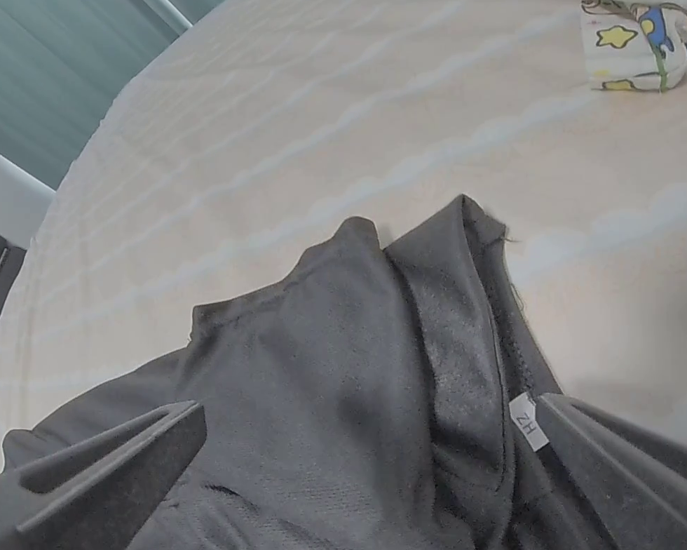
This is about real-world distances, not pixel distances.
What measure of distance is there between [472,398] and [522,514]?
0.043 meters

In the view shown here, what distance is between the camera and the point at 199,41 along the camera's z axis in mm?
727

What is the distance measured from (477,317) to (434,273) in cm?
2.6

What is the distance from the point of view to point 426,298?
0.143 m

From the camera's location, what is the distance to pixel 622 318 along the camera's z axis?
113 mm

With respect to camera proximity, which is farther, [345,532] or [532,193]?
[532,193]

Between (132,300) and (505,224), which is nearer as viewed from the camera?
(505,224)

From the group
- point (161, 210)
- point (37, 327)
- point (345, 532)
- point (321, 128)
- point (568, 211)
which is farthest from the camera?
point (37, 327)

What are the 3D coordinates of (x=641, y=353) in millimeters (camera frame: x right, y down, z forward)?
(104, 31, 105)

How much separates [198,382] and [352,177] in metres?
0.151

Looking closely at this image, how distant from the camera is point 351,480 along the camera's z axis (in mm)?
123

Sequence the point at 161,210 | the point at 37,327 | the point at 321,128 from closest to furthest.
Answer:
the point at 321,128 < the point at 161,210 < the point at 37,327

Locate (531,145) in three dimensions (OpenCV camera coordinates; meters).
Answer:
(0.094, -0.063, 0.160)

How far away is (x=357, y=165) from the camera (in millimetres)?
224

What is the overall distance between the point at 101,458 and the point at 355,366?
3.87 inches

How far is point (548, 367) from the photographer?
123 mm

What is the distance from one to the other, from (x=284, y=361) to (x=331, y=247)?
5.8 cm

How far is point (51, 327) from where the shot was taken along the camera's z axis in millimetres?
447

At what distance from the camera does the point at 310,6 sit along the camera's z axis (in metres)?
0.421

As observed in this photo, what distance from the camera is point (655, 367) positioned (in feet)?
0.330

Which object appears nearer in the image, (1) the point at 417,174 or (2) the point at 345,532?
(2) the point at 345,532

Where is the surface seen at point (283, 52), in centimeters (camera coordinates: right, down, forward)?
(-7.4, -26.2, 38.2)

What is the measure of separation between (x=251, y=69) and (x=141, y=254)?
0.871 ft
